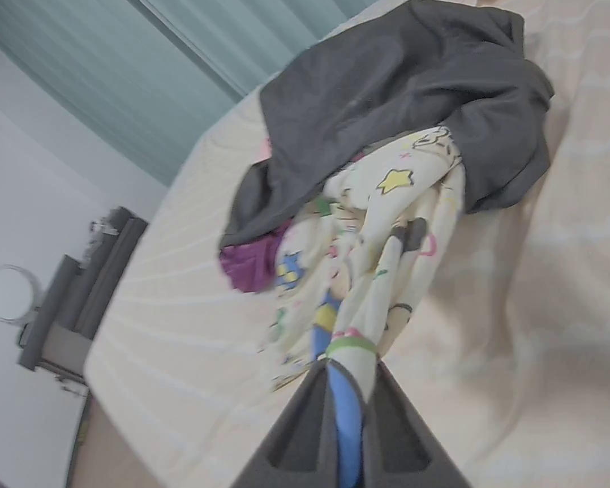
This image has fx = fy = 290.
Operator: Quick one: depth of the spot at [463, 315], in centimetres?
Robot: 20.0 cm
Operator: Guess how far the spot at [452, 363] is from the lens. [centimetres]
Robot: 19.1 cm
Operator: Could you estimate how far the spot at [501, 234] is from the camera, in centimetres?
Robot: 19.7 cm
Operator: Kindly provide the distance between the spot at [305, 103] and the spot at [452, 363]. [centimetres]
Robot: 32.9 cm
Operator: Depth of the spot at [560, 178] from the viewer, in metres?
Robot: 0.179 m
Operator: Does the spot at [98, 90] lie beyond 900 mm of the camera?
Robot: yep
